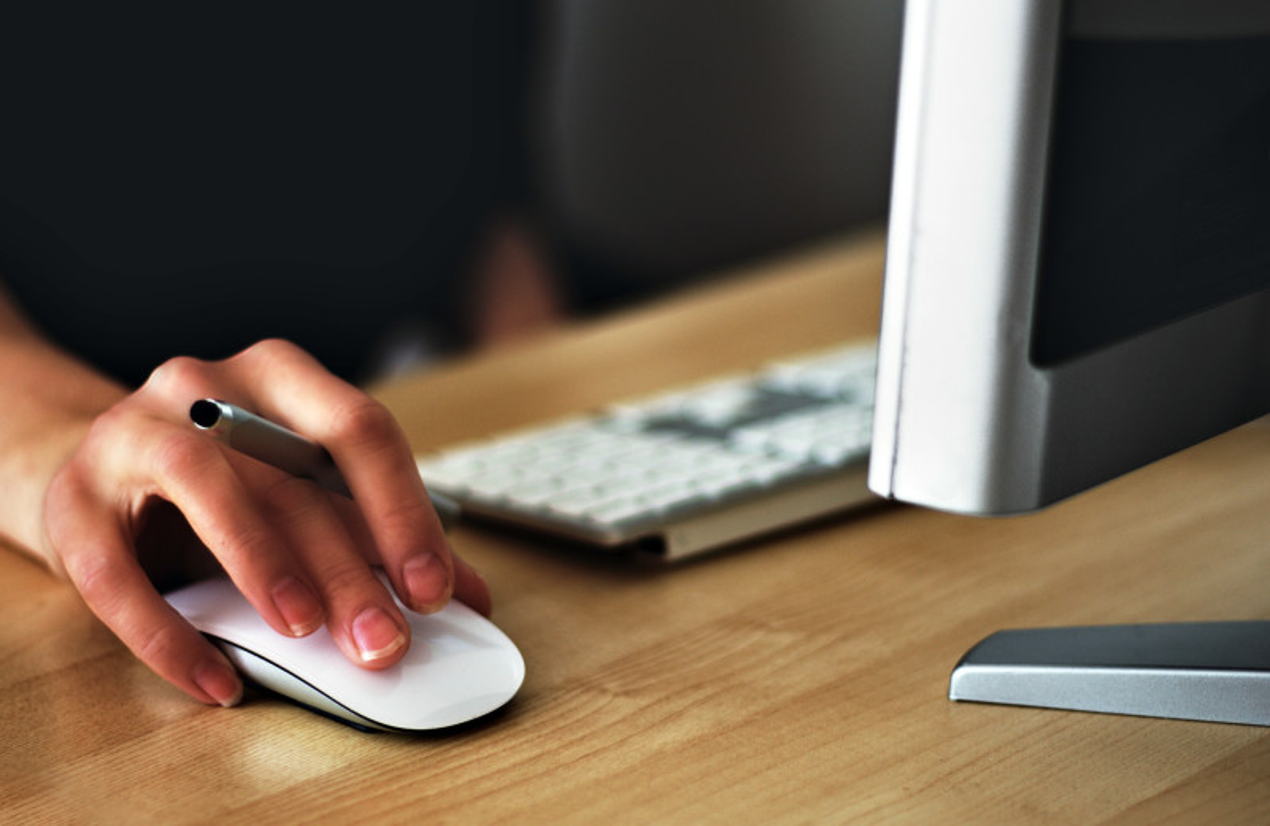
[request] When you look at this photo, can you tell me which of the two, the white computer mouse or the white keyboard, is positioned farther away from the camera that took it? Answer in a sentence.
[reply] I think the white keyboard.
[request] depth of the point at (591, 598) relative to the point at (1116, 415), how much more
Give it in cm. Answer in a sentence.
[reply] I'd say 14.1cm.
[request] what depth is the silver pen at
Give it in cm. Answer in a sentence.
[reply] I'd say 60.8cm.
